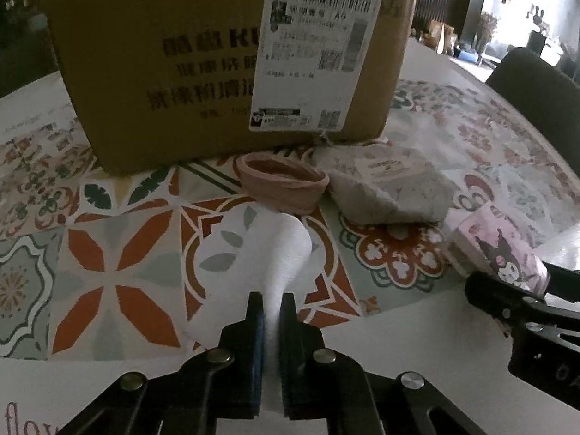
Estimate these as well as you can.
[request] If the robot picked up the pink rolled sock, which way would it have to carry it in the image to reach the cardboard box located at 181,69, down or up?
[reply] up
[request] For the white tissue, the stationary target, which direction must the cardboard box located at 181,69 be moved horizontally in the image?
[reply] right
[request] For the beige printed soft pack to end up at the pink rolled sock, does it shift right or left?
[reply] left
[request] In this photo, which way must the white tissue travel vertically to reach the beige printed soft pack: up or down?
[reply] up
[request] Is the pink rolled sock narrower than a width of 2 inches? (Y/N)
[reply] Y
